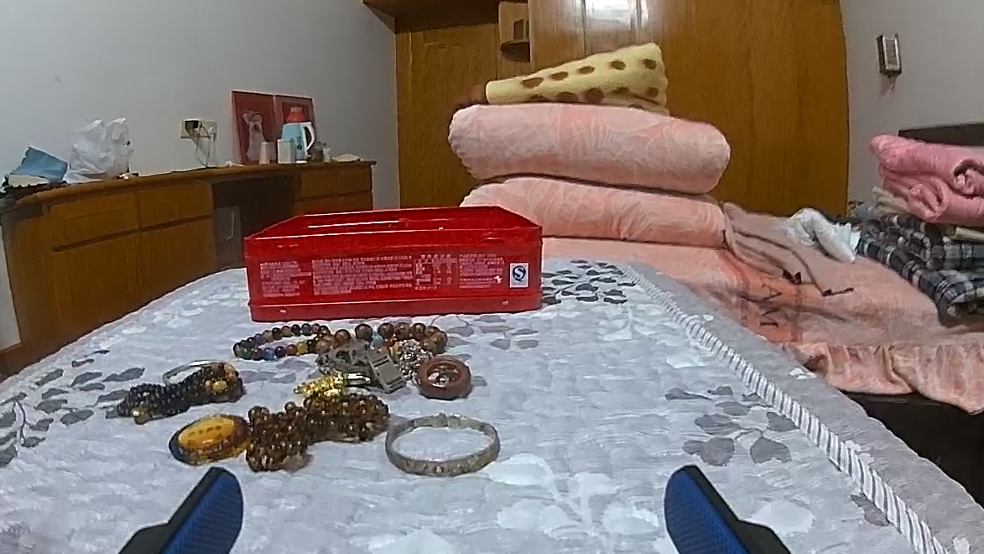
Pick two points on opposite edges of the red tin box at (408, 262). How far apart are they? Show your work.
Physical span ≈ 23.8 cm
Endpoints: (248, 271), (541, 256)
Apparent span = sqrt((541 - 248)^2 + (271 - 256)^2) = 293 px
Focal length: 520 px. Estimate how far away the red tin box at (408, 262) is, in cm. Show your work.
Depth = focal length * physical span / apparent span = 520 * 23.8 / 293 = 42.2 cm
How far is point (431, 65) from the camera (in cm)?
388.9
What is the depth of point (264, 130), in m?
2.70
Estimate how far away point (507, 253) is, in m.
0.41
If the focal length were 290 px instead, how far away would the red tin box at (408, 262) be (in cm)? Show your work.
Depth = focal length * physical span / apparent span = 290 * 23.8 / 293 = 23.6 cm
